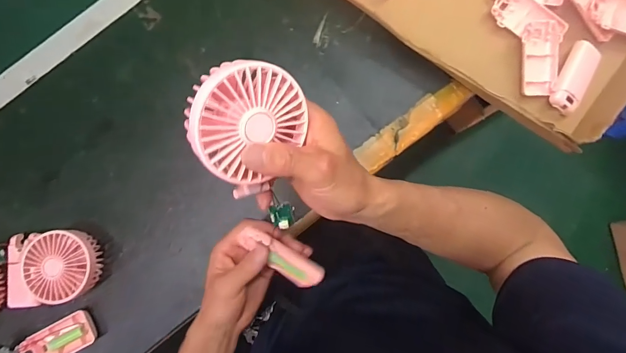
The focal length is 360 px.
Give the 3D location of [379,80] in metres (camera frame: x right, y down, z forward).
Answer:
(0.091, -0.130, 0.494)

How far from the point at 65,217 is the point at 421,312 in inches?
19.23

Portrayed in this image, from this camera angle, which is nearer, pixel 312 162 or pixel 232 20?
pixel 312 162

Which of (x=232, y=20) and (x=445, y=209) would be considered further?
(x=232, y=20)

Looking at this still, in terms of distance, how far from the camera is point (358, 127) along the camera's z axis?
484 millimetres

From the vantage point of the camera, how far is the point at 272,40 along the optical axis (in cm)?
50.0

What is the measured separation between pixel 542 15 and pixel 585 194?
0.82 metres

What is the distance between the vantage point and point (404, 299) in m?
0.48

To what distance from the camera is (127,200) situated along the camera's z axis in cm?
49.7

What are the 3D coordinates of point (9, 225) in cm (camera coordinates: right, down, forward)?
(-40.7, 6.6, 48.5)

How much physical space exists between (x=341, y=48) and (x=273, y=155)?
297 millimetres

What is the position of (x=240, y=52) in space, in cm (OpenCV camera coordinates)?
(-10.1, -17.0, 50.0)

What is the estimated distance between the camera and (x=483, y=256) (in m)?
0.37

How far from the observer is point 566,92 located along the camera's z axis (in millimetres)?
460

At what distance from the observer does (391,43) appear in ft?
1.62

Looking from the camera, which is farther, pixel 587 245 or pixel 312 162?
pixel 587 245

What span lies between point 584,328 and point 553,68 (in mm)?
353

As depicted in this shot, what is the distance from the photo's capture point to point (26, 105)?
1.680 feet

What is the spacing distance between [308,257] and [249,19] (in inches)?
13.41

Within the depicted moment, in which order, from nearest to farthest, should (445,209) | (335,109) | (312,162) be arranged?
1. (312,162)
2. (445,209)
3. (335,109)

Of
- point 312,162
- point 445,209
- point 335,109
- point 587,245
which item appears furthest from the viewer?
point 587,245

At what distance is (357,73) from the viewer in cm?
49.4

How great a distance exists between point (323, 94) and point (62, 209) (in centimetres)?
38.8
